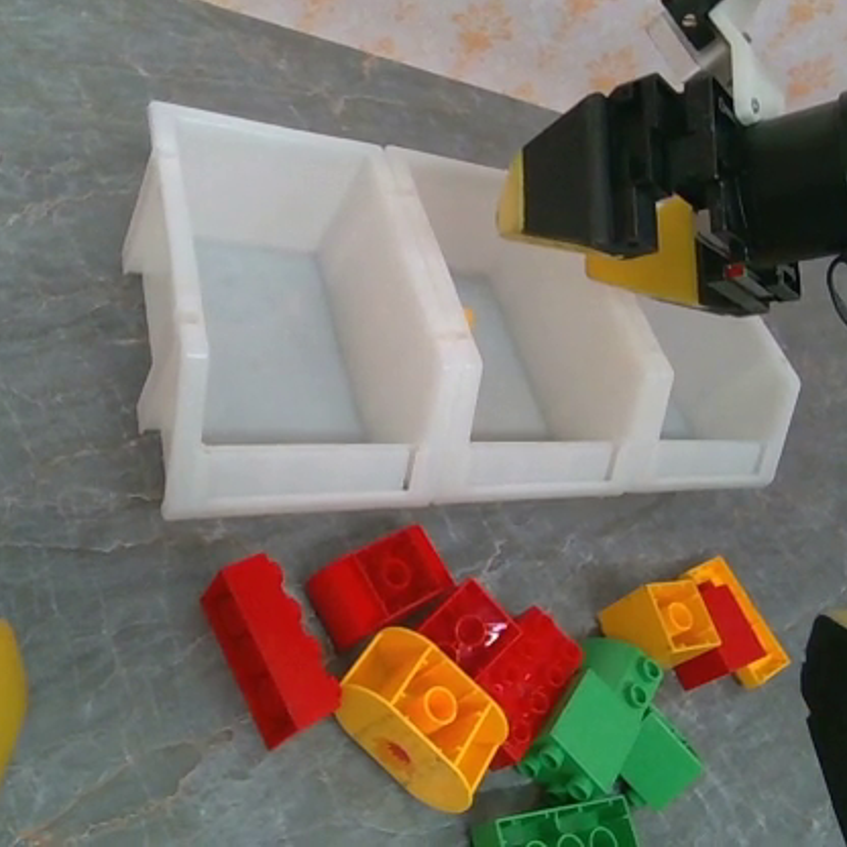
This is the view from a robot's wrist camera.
Operator: The red lego at column 255, row 617 — how long is it? In centimetres, please. A rough figure will do.
Robot: 6
Operator: What is the depth value of the green brick at column 662, row 764? In centimetres, please. A rough figure will do.
Robot: 34
Operator: Determine whether the green brick at column 662, row 764 is wider than 2 cm. Return a boolean.
Robot: true
Operator: Estimate the camera's range to the red lego at column 255, row 617. In centimetres, please. A rough figure will do.
Robot: 29
